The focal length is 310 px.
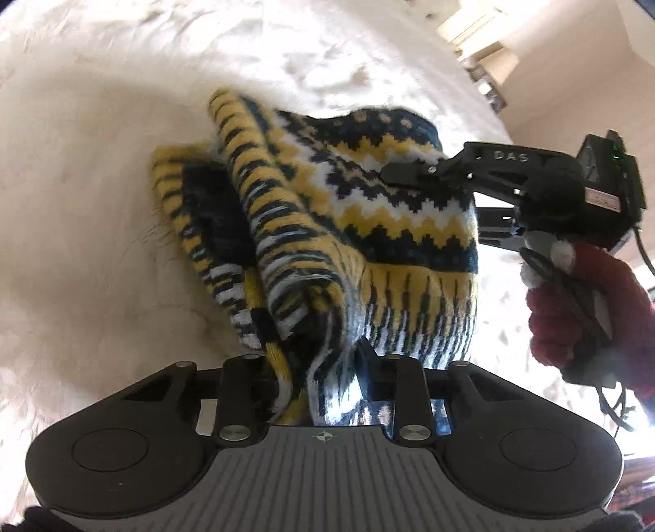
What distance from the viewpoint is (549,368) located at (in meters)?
0.45

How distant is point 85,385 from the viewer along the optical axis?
107 millimetres

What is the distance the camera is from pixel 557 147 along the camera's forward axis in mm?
1518

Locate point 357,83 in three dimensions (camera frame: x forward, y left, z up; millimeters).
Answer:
(397, -52, 286)

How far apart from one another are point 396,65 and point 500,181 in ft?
1.98

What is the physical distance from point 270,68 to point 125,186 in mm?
235

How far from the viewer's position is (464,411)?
7.0 centimetres

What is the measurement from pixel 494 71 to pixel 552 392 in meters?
1.77

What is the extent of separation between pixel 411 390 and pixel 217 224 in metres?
0.12

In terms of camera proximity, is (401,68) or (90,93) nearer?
(90,93)

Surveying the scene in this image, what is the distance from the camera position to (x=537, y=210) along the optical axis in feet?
0.53

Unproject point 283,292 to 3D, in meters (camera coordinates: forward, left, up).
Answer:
(0.121, 0.016, -0.008)

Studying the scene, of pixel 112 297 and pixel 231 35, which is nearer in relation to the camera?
pixel 112 297

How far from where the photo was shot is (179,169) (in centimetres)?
16.3

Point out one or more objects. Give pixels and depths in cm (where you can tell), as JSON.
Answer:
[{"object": "knitted garment", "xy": [367, 228]}, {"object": "dark red glove", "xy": [626, 310]}, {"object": "white embroidered bedspread", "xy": [82, 246], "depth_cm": 12.6}]

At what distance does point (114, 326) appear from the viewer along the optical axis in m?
0.13

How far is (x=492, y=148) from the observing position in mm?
155
